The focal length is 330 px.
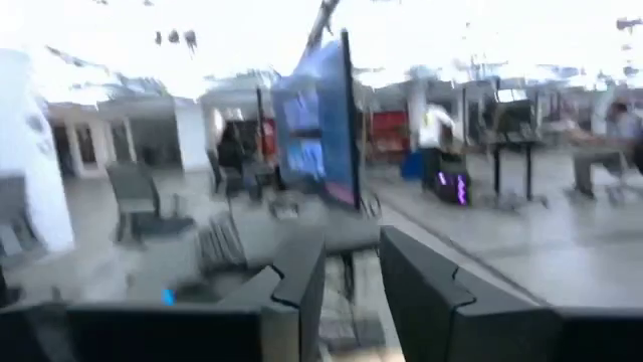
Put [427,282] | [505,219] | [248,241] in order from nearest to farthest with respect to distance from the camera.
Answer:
[427,282], [248,241], [505,219]

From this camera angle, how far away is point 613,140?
3880mm

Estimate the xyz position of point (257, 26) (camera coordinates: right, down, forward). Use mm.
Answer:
(-818, -1993, 4166)

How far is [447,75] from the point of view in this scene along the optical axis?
439.6 cm

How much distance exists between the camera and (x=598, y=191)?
4.058 m

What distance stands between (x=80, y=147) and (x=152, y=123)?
3.094 ft

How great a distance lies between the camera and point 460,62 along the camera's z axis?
4.347m

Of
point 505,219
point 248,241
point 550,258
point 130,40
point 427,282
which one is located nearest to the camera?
point 427,282

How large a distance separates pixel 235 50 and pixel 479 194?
367.8 centimetres

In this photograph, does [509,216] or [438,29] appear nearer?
[509,216]

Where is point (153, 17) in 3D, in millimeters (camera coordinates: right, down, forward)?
(-2073, -2029, 3990)

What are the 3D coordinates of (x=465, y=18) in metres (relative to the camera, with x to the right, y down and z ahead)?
(1.875, -2.134, 4.226)

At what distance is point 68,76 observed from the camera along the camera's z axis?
394.7 centimetres

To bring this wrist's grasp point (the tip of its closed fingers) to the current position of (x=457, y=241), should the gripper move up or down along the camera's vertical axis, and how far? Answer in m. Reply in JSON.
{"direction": "down", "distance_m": 0.563}

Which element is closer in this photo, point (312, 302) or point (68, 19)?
point (312, 302)

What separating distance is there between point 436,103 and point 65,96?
15.630 ft

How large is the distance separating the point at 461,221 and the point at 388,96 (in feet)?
6.374

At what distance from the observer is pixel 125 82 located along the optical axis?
409.3 cm

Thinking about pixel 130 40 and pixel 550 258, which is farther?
pixel 130 40

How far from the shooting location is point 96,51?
3.974 m

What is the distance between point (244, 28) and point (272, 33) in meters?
0.358

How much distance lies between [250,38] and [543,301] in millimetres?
4115

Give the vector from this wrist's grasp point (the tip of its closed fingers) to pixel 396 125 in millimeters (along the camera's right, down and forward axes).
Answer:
(1036, -823, 4480)

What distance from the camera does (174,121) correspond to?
4.243 metres

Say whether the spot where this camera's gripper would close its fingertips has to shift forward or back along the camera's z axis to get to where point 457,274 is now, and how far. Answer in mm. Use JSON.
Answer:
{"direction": "back", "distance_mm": 38}

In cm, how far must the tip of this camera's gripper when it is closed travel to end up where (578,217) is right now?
444.2

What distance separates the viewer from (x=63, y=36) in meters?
3.873
